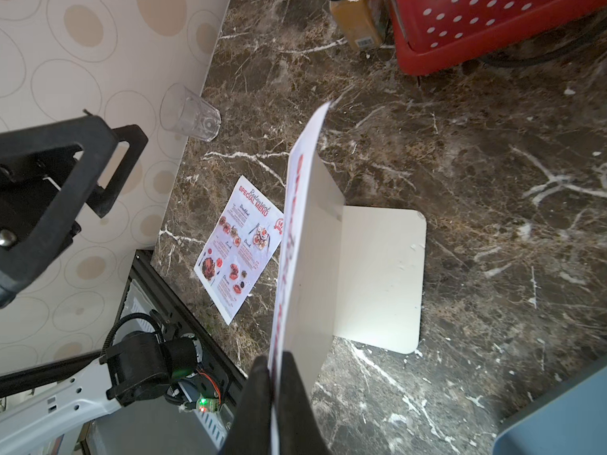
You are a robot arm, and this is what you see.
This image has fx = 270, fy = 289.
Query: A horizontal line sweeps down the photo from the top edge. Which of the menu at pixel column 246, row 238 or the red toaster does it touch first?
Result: the red toaster
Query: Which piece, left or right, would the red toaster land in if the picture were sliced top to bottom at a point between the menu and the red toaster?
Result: right
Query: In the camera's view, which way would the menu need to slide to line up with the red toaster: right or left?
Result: right
